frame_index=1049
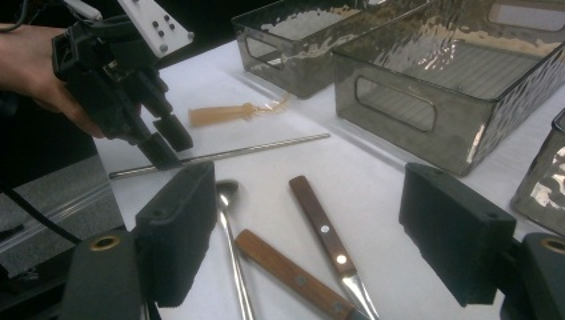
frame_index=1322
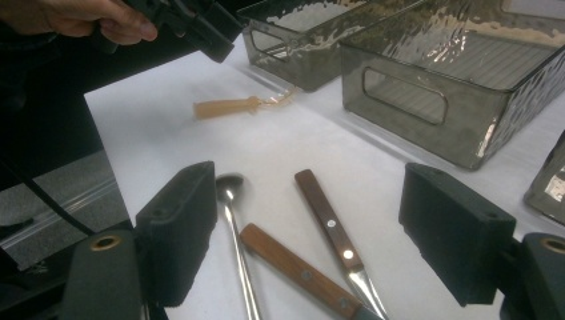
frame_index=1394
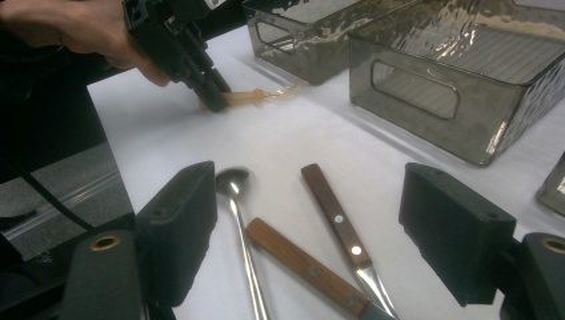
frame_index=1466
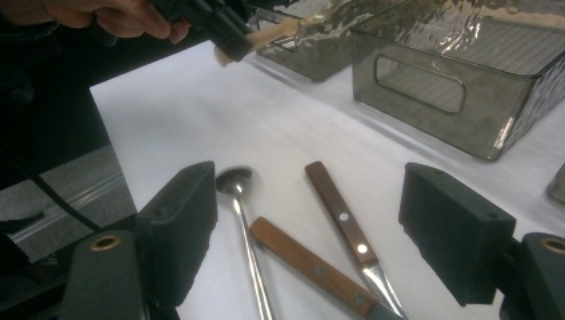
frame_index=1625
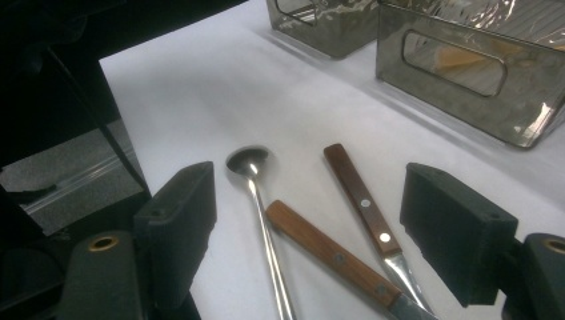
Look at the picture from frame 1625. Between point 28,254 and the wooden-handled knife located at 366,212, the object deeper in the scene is point 28,254.
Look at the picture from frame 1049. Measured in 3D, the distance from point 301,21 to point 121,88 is 0.349 m.
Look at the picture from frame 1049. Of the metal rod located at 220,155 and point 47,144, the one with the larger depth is point 47,144.
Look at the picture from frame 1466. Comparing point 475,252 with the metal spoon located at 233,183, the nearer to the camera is point 475,252.
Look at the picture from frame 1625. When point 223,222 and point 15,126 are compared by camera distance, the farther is point 15,126.
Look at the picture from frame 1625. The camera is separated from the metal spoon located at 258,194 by 0.221 m.
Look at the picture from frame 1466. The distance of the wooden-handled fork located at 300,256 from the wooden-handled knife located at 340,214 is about 0.043 m.
